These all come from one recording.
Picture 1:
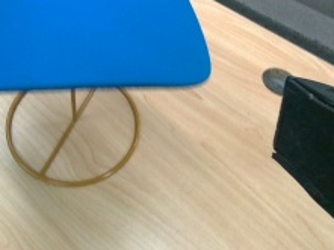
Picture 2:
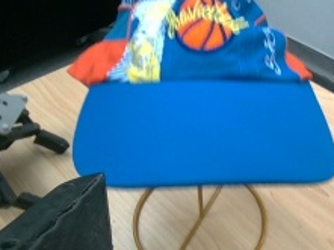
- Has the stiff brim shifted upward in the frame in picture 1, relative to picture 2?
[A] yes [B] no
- A
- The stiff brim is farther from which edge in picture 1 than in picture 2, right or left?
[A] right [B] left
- A
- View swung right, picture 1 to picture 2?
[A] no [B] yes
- A
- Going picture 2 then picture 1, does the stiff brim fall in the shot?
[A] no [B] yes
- A
